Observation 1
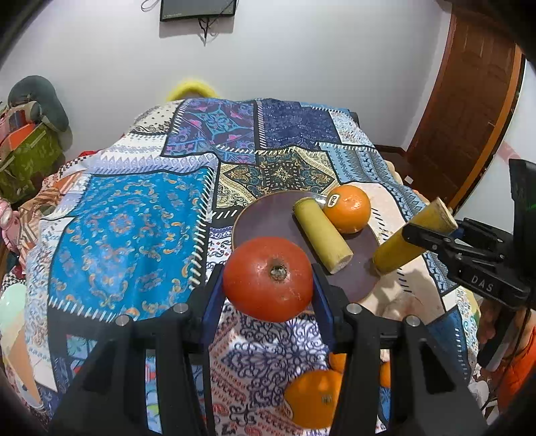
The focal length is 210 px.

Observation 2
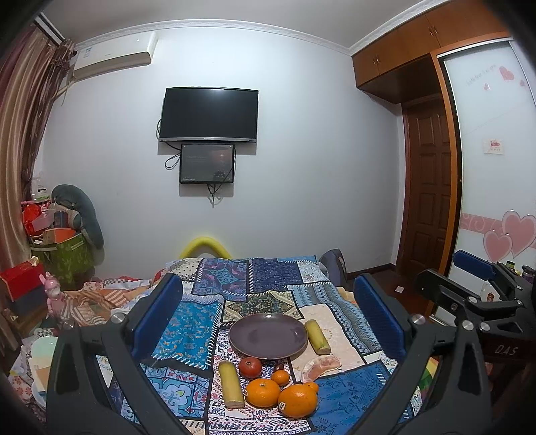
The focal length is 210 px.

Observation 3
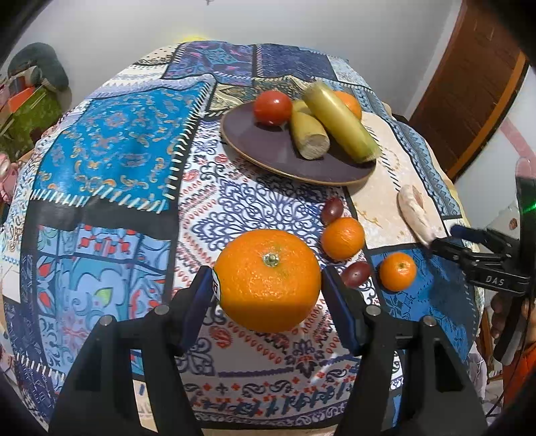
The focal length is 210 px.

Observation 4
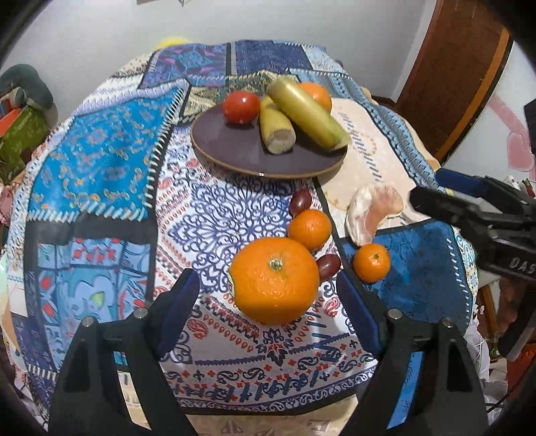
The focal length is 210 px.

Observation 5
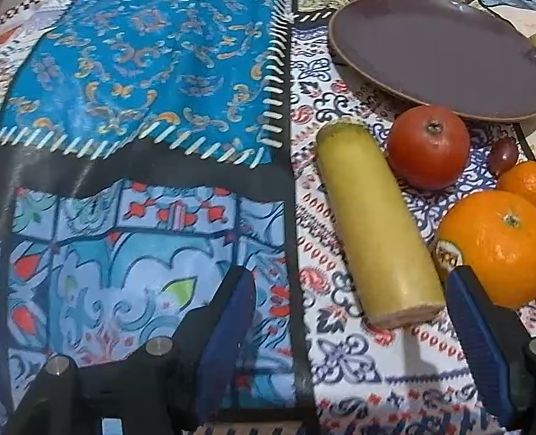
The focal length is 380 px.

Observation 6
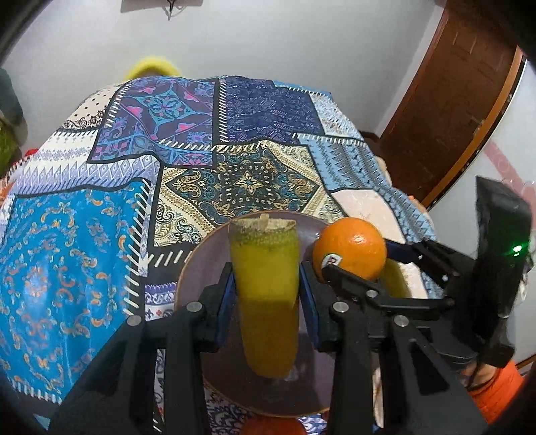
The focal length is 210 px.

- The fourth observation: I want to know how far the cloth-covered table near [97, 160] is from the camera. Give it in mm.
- The depth of the cloth-covered table near [97, 160] is 187 millimeters.
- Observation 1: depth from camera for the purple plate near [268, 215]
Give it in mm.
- The camera sees the purple plate near [268, 215] at a depth of 282 millimeters.
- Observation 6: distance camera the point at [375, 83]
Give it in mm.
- The depth of the point at [375, 83] is 1343 millimeters.
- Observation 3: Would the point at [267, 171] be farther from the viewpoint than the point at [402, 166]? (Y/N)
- N.
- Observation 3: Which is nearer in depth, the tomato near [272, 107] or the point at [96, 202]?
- Looking at the tomato near [272, 107] and the point at [96, 202], the camera sits closer to the point at [96, 202].
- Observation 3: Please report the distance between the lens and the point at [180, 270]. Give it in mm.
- From where the picture was taken, the point at [180, 270] is about 143 millimeters away.
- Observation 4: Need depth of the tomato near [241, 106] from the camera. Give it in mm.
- The tomato near [241, 106] has a depth from the camera of 229 millimeters.
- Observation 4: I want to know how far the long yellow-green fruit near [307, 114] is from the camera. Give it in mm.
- Relative to the camera, the long yellow-green fruit near [307, 114] sits at a depth of 206 millimeters.
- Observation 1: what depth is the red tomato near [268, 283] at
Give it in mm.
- The image puts the red tomato near [268, 283] at a depth of 93 millimeters.
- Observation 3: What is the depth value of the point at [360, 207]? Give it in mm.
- Looking through the camera, the point at [360, 207] is about 203 millimeters away.
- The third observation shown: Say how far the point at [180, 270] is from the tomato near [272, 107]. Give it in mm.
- The straight-line distance between the point at [180, 270] and the tomato near [272, 107] is 204 millimeters.
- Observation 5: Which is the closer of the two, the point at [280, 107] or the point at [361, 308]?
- Out of the point at [280, 107] and the point at [361, 308], closest to the camera is the point at [361, 308].
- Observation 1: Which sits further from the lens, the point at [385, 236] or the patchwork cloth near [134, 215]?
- Out of the patchwork cloth near [134, 215] and the point at [385, 236], the one further from the camera is the point at [385, 236].
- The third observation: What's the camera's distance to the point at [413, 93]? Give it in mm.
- Seen from the camera, the point at [413, 93] lies at a depth of 1449 millimeters.
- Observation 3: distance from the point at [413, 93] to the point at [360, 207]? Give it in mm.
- The distance from the point at [413, 93] to the point at [360, 207] is 2268 millimeters.
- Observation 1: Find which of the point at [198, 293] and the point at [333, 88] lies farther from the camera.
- From the camera's viewpoint, the farther of the point at [198, 293] and the point at [333, 88] is the point at [333, 88].
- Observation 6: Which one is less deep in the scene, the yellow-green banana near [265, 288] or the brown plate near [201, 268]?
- Out of the yellow-green banana near [265, 288] and the brown plate near [201, 268], closest to the camera is the yellow-green banana.
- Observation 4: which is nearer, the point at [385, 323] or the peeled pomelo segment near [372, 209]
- Comparing how far the point at [385, 323] and the peeled pomelo segment near [372, 209] are from the camera, the nearer is the point at [385, 323].
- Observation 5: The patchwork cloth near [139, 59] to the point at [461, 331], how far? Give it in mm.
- The point at [461, 331] lies at a distance from the patchwork cloth near [139, 59] of about 265 millimeters.
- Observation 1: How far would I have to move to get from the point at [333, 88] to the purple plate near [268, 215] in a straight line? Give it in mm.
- The direct distance between the point at [333, 88] and the purple plate near [268, 215] works out to 1397 millimeters.
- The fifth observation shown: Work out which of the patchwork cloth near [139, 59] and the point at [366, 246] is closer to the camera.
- Comparing the patchwork cloth near [139, 59] with the point at [366, 246], the nearer to the camera is the point at [366, 246].
